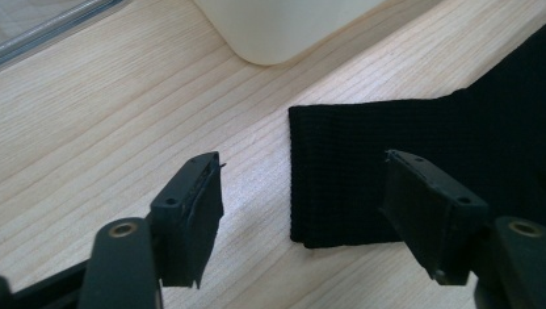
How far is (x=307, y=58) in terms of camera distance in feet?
0.584

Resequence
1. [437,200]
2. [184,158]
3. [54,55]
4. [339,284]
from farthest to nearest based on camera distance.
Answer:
1. [54,55]
2. [184,158]
3. [339,284]
4. [437,200]

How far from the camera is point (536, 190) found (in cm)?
14.9

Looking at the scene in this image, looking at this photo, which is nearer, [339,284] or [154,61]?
[339,284]

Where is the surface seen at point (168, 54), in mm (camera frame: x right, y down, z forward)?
(-66, -63, 179)

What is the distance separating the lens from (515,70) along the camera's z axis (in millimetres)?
173

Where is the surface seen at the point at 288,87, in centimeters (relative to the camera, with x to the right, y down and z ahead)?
(0.9, -4.0, 17.2)

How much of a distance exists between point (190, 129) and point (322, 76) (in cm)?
8.4

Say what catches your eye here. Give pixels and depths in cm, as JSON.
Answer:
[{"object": "cuff", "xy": [337, 175], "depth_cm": 14.7}]

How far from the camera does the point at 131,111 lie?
0.548ft

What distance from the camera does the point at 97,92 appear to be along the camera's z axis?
0.171 meters

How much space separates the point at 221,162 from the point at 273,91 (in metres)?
0.053

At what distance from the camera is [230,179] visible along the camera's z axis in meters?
0.154

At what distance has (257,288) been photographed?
0.452 feet

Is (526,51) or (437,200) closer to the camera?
(437,200)

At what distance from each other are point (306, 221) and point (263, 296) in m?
0.041

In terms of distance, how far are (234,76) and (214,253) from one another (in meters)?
0.102

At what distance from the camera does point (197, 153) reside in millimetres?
159
